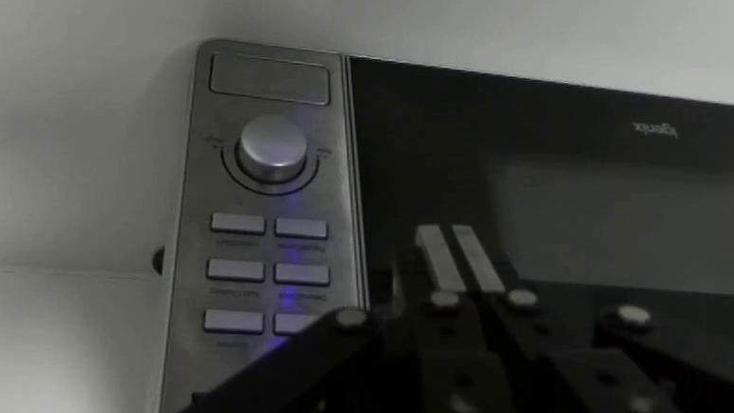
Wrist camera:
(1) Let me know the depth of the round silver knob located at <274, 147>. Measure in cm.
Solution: Approx. 28.2 centimetres
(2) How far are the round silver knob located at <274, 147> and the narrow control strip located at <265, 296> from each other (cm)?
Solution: Approx. 6.7 centimetres
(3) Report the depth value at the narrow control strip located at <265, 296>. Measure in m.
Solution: Approx. 0.256 metres
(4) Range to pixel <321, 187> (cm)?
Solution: Approx. 29.1 centimetres
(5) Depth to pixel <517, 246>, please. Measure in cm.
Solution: Approx. 30.5 centimetres
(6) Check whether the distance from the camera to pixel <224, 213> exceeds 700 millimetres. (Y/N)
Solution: N
